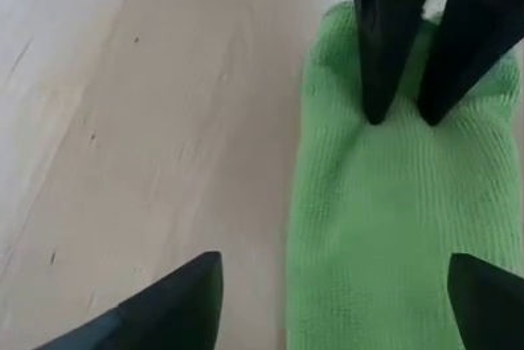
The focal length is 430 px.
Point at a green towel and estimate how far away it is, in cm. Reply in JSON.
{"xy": [408, 194], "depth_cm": 17.1}
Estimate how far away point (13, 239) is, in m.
0.14
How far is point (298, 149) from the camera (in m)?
0.17
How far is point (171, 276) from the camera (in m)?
0.09
